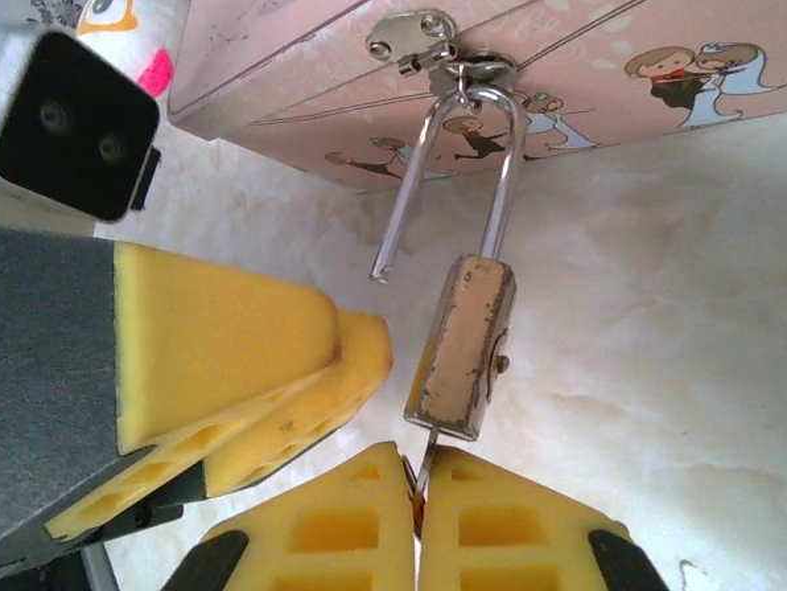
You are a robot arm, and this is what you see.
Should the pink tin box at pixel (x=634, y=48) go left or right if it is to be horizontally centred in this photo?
left
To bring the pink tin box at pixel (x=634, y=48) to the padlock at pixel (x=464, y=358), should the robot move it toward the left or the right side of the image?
left
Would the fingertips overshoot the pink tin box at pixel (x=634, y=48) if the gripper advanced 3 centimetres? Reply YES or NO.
NO
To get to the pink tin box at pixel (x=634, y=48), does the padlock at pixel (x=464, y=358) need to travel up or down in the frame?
up
